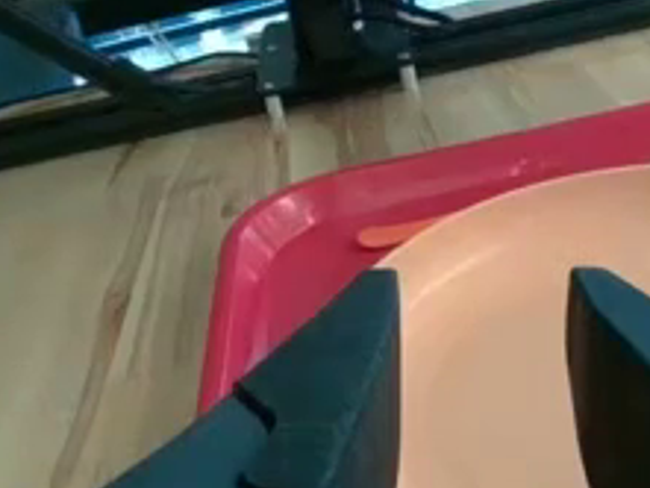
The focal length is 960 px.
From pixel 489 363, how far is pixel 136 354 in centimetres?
17.9

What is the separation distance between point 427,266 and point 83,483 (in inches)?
6.52

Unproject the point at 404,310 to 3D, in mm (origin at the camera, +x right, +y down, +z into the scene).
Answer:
(35, 27, 413)

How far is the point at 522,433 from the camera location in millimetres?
352

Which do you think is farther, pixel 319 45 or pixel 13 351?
pixel 319 45

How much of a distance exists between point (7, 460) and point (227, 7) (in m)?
0.70

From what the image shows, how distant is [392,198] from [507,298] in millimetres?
141

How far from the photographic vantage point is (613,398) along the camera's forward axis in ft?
0.29

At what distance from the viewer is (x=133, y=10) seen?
1.05 meters

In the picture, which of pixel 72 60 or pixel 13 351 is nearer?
pixel 13 351

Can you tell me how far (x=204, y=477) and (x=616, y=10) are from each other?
75.7cm

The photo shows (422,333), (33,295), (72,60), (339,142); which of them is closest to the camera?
(422,333)

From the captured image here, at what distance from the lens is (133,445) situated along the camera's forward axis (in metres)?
0.41

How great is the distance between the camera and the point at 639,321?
90 millimetres

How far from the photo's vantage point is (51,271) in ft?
1.91

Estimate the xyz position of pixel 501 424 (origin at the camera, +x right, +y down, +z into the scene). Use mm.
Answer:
(66, 66, 360)

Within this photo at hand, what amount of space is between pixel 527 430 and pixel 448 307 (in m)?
0.08

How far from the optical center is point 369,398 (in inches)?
3.02

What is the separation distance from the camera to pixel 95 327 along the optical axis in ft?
1.68

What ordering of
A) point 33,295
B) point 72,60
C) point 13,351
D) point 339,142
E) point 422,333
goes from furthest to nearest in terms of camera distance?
point 72,60
point 339,142
point 33,295
point 13,351
point 422,333

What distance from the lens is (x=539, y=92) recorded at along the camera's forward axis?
26.16 inches

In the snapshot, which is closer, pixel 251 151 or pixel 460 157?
pixel 460 157

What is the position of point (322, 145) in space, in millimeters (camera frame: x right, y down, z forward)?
(-1, -69, 664)
